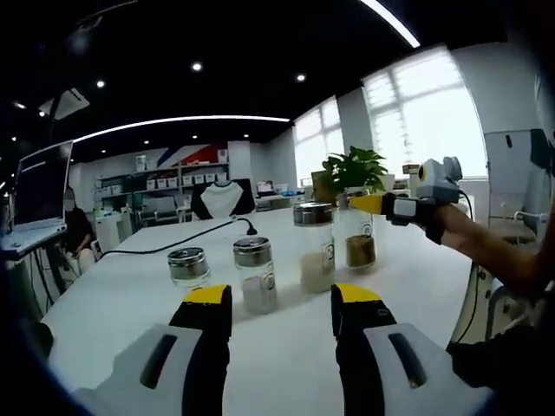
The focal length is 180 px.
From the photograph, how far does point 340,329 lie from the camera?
7.1cm

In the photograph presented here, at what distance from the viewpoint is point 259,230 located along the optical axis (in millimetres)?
689

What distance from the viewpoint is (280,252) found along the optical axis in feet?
1.384

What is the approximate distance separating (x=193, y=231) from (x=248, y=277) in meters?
0.651

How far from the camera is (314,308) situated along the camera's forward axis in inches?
7.87

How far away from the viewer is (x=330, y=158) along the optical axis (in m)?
1.018

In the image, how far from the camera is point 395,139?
2094 millimetres

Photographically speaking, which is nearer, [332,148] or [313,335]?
[313,335]

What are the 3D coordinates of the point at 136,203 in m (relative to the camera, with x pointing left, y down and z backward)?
(3.019, -0.057, -2.862)

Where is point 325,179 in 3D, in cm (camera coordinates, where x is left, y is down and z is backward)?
(-27.0, -16.7, -113.7)

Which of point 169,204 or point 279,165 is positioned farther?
point 279,165

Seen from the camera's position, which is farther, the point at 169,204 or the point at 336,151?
the point at 169,204

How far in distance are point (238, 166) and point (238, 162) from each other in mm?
139

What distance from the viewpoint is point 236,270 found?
0.331 metres

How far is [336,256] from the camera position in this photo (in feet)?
1.183

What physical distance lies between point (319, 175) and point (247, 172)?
4.337 m

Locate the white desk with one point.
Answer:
[112, 304]

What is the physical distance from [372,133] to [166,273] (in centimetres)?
291.0
